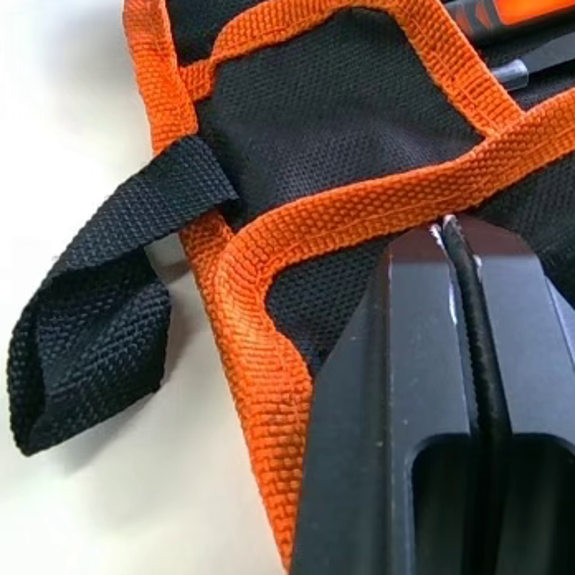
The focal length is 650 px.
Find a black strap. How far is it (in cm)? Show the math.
Pixel: (86, 356)
Endpoints: (21, 448), (217, 164)
Size in the image = sqrt((217 - 21)^2 + (448 - 164)^2) = 345 px
Real size ≈ 5.3 cm
Depth = focal length * real size / size in the image = 650 * 5.3 / 345 = 10.0 cm
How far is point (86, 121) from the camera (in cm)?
13.2
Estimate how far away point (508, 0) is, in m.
0.13
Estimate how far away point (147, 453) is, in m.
0.10
